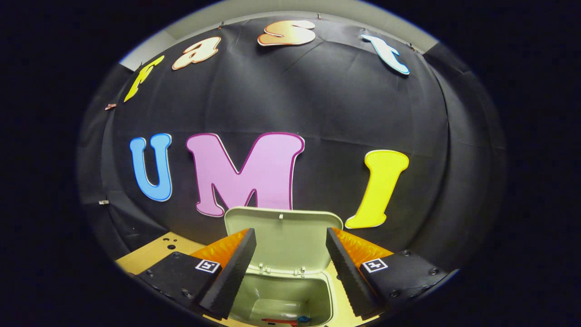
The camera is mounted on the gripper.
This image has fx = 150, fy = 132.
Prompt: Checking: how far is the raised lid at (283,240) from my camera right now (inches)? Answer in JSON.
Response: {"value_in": 8.2}

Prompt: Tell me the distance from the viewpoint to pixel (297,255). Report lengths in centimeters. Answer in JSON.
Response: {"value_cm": 21.3}

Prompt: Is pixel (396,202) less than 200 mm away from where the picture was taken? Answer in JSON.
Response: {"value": false}

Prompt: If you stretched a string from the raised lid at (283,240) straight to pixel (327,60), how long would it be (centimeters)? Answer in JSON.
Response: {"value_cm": 49.5}

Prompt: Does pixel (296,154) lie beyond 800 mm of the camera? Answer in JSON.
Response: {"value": false}

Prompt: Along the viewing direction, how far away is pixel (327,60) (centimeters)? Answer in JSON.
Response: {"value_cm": 29.1}

